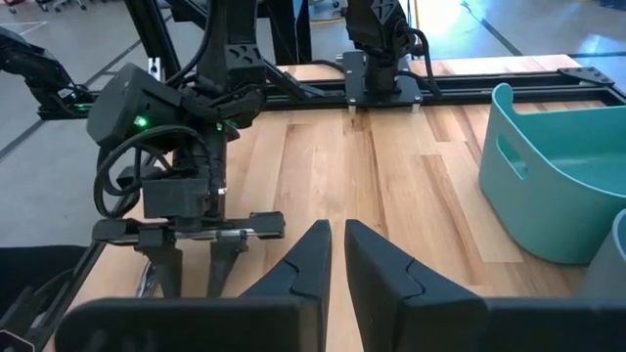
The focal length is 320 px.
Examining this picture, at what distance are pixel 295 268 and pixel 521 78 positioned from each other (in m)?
0.653

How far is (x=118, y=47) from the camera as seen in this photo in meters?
3.166

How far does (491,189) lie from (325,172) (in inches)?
8.15

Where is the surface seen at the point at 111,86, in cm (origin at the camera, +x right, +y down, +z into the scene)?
(-16.8, -7.7, 26.5)

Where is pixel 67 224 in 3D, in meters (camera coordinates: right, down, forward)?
(-1.168, 0.224, 1.509)

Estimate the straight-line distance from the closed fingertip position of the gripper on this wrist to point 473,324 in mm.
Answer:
70

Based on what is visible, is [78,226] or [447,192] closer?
[447,192]

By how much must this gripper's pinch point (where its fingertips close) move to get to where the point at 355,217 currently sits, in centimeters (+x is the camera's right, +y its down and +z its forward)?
(4.4, 3.0, 27.5)

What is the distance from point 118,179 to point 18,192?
5.913 feet

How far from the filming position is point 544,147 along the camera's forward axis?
41.3 centimetres

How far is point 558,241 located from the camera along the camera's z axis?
0.954 feet

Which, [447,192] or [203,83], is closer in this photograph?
[203,83]

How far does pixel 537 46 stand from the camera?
2655 millimetres

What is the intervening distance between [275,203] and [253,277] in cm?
10.4

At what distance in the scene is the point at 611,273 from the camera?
0.211 meters

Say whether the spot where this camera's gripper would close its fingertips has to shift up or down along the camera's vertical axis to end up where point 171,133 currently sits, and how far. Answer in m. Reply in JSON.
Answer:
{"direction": "up", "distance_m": 0.059}

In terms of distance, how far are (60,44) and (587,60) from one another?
16.120 feet

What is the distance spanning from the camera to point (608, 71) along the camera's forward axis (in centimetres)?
226.6

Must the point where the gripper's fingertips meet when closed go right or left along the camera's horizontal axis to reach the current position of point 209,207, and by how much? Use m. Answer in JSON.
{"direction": "left", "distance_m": 0.108}

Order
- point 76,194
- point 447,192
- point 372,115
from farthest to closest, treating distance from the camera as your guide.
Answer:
point 76,194
point 372,115
point 447,192

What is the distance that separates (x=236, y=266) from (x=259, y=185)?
0.411ft

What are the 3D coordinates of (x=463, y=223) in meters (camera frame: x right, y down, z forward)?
(0.178, 0.053, 0.367)

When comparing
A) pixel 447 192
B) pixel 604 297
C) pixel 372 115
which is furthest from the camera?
pixel 372 115

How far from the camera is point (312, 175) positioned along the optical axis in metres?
0.442

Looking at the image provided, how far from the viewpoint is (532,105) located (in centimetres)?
52.7

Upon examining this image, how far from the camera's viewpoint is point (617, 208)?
237mm
